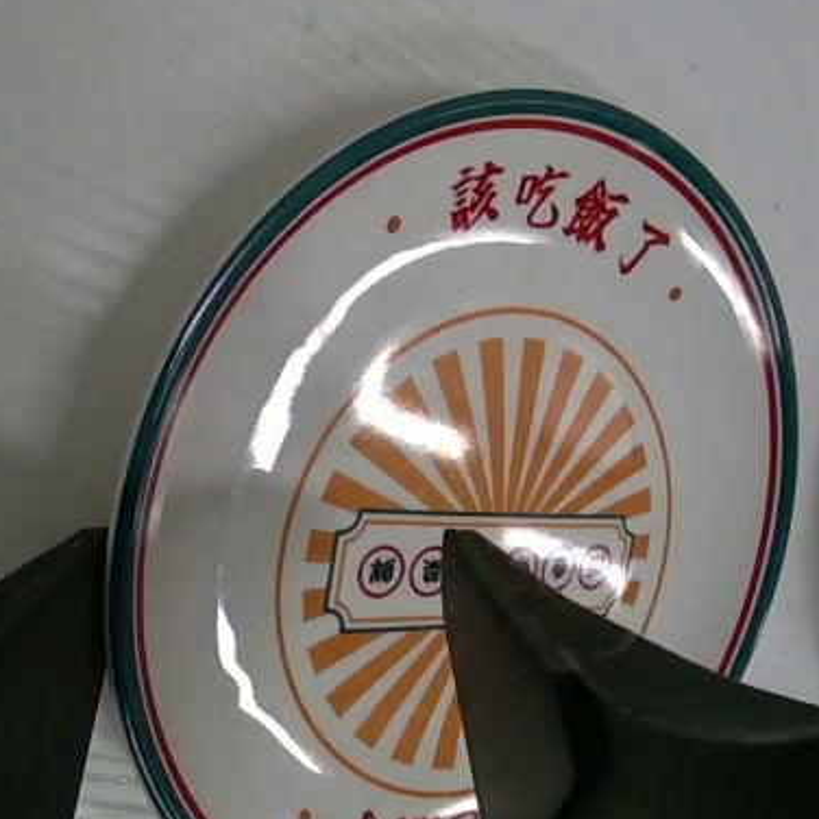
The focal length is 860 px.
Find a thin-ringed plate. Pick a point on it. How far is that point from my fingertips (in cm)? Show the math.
Where the fingertips would meet: at (273, 547), depth ≈ 14.9 cm
Thin-ringed plate: at (502, 323), depth ≈ 18.1 cm
Forward = object depth - fingertip depth = 18.1 - 14.9 = 3.2 cm
Right of the fingertips ≈ 4.7 cm
Down from the fingertips ≈ -4.4 cm
Straight-line distance = √(forward² + right² + down²) = √(3.2² + 4.7² + (-4.4)²) = 7.2 cm
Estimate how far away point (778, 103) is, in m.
0.216
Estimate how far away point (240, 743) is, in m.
0.169
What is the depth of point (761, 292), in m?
0.205
